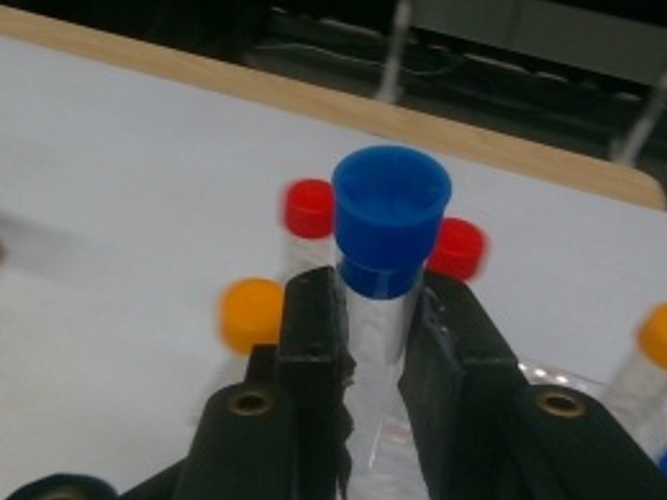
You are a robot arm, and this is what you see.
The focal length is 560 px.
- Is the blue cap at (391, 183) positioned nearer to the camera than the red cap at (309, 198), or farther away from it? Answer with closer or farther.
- closer
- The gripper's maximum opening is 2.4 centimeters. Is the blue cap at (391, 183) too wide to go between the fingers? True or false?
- false
